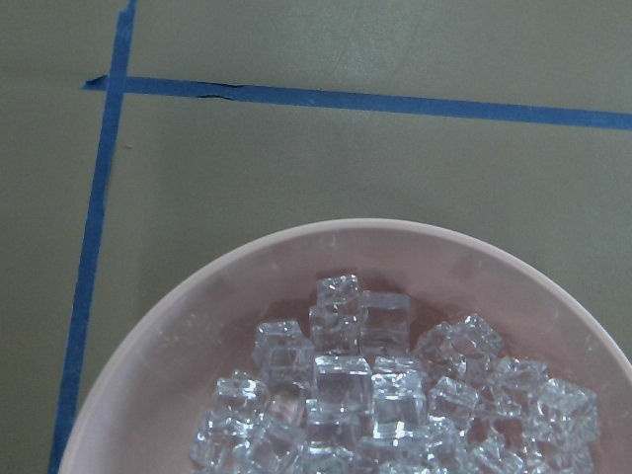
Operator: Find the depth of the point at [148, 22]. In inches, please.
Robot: Around 10.7in.
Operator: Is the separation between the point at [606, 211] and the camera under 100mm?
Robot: No
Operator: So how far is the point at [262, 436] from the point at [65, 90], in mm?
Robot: About 222mm apart.
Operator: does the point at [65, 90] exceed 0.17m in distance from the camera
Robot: Yes
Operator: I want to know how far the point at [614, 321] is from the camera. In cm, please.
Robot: That's 25.5cm.
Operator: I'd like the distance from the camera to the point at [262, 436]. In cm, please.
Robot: 20.1cm.
